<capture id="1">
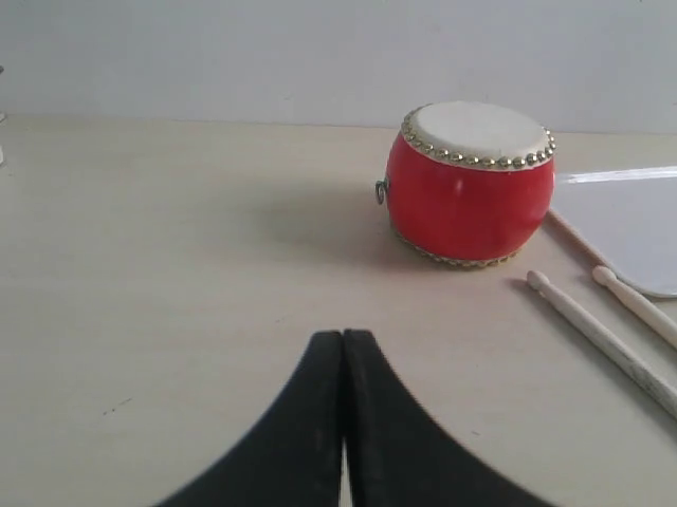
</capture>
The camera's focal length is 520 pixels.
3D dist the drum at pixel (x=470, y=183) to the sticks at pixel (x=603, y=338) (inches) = 5.7
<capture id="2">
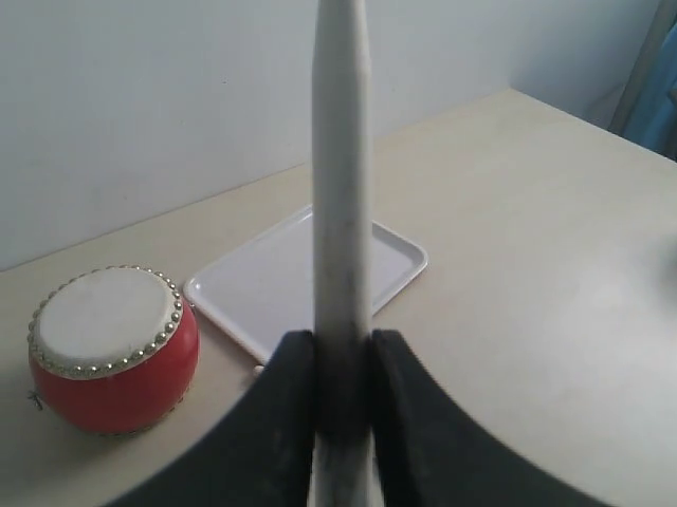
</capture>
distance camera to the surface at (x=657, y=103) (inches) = 59.0
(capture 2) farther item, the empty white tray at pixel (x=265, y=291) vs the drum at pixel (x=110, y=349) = empty white tray
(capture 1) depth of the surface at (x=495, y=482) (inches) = 2.5
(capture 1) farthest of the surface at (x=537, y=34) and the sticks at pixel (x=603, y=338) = surface at (x=537, y=34)
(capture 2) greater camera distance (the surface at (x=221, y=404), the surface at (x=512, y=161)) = surface at (x=512, y=161)
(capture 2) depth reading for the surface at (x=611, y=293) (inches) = 24.7
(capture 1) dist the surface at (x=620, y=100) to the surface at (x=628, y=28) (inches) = 3.6
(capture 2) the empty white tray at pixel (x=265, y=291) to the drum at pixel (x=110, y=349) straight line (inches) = 8.6
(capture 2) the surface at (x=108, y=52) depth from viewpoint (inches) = 22.3
